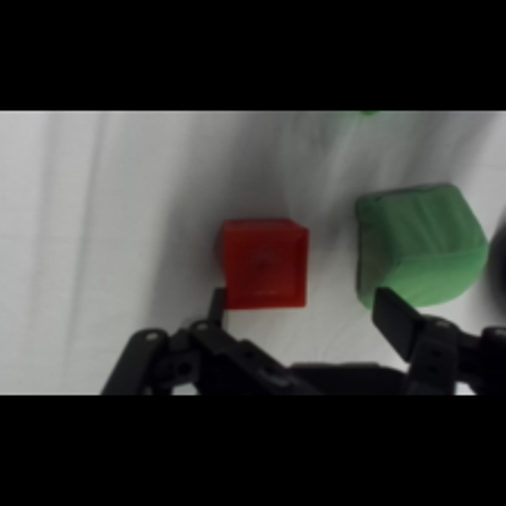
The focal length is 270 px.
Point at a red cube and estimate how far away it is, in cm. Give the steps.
Location: (265, 260)
Opposite edges: (224, 264), (306, 264)
Apparent size = 306 - 224 = 82 px
Real size ~ 5.3 cm
Depth = focal length * real size / apparent size = 270 * 5.3 / 82 = 17.5 cm
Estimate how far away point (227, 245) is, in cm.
17.0
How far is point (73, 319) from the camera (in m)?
0.230
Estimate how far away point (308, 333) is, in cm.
25.0
